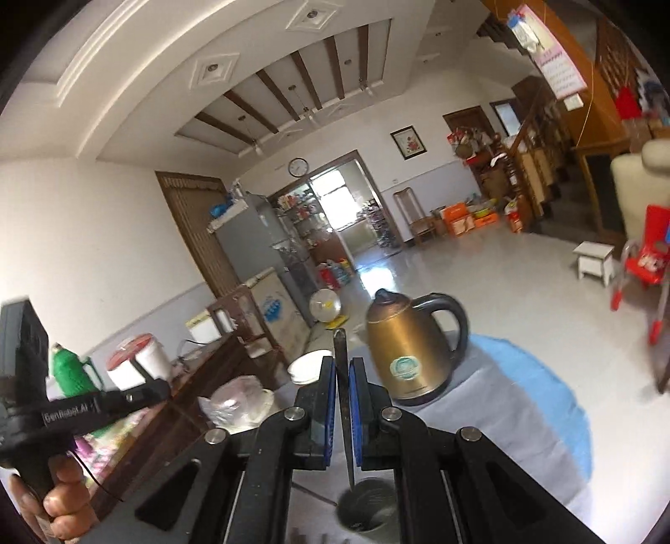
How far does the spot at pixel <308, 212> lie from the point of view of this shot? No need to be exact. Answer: 4.56 metres
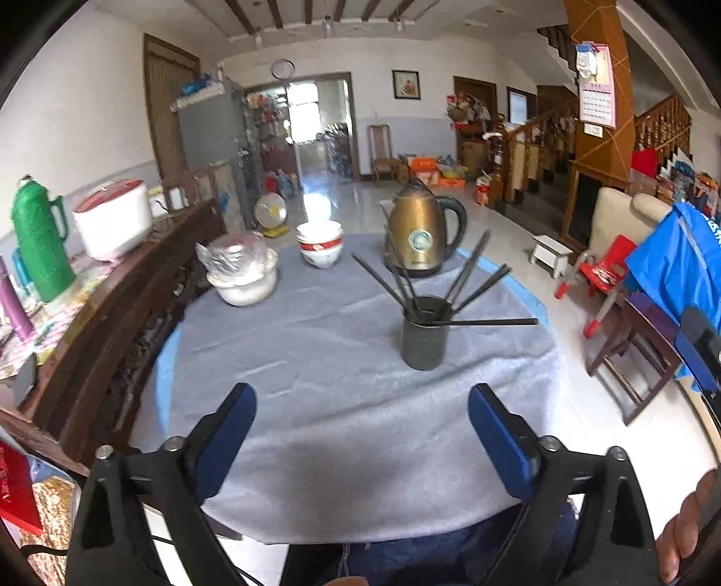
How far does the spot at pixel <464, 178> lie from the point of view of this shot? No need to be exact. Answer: 4.14 metres
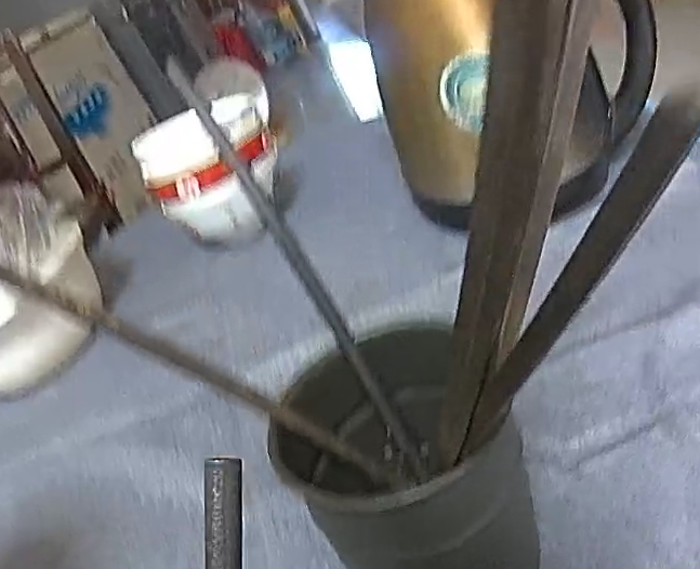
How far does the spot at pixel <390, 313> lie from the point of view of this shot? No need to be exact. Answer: 0.42 metres
